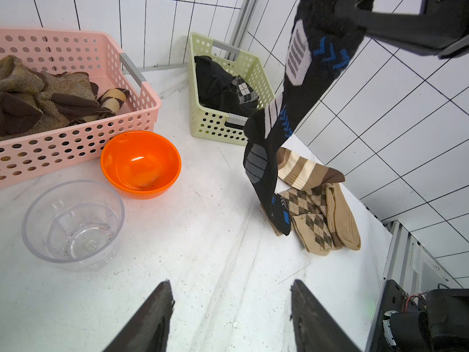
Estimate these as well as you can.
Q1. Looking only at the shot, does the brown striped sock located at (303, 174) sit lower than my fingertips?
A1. No.

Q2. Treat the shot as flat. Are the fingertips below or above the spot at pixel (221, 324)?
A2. Above.

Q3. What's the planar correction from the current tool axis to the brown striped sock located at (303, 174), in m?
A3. right: 0.187, down: 0.117

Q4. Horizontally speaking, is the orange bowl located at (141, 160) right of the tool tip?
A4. No.

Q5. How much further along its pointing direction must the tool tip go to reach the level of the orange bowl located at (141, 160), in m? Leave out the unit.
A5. 0.248

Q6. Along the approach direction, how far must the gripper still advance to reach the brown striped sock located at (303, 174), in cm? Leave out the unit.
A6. 35.5

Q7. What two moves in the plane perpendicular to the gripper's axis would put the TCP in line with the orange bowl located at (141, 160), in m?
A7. left: 0.140, down: 0.041

